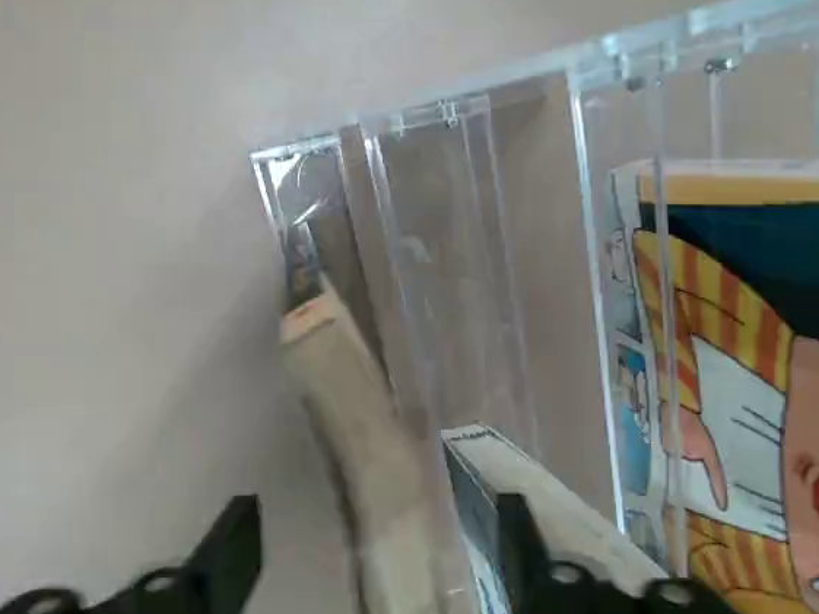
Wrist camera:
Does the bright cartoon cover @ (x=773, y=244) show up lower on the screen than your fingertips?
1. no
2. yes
1

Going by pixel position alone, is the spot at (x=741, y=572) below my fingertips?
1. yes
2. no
1

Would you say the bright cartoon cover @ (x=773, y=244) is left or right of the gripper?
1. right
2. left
1

